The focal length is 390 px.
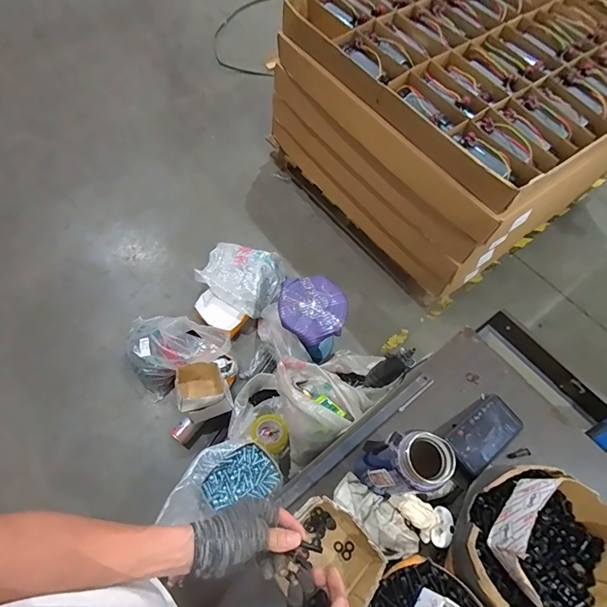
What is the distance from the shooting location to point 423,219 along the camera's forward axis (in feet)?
4.534

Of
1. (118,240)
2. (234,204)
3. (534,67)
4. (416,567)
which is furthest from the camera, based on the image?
(234,204)

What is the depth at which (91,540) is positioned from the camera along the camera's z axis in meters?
0.358

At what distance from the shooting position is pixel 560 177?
1202mm

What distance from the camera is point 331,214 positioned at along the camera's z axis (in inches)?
68.32

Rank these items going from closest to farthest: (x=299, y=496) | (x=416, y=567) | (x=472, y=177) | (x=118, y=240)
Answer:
1. (x=416, y=567)
2. (x=299, y=496)
3. (x=472, y=177)
4. (x=118, y=240)

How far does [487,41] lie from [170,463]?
1.755m

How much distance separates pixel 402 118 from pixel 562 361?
1.153 metres

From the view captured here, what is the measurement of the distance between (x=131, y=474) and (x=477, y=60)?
174.0 centimetres

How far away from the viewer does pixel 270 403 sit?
1.237 meters

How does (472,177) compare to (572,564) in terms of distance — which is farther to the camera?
(472,177)

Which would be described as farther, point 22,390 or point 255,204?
point 255,204

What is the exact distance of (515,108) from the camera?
121.9 centimetres

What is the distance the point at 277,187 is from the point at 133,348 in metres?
1.023

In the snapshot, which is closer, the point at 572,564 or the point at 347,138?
the point at 572,564

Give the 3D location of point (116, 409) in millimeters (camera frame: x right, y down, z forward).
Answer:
(-638, 362, 1248)

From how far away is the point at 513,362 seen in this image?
951 millimetres

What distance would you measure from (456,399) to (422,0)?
1433 millimetres

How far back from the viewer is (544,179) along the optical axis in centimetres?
111.9

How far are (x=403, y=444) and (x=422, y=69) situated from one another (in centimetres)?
120.9

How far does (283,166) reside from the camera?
6.011 feet

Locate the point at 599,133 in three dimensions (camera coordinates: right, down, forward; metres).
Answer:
(0.834, -0.479, 1.202)

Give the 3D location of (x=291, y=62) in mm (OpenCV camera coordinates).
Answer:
(-54, -891, 1492)
